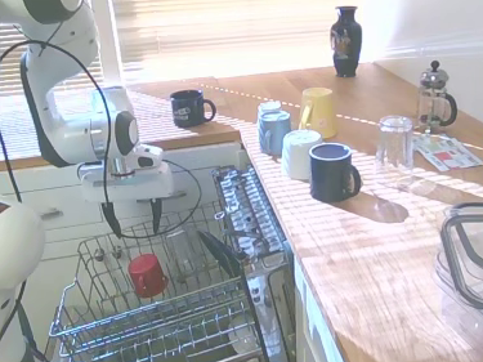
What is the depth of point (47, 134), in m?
0.933
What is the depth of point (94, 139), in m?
0.949
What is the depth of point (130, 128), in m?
0.987
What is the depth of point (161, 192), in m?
1.114
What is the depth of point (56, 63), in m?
0.798
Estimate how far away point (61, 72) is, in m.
0.816
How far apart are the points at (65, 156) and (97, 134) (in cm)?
7.7
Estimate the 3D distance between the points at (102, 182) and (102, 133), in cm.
19.7
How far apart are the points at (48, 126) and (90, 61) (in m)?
0.181
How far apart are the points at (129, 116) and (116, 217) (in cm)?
28.2
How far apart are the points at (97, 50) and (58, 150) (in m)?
0.233
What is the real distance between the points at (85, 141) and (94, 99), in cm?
11.2
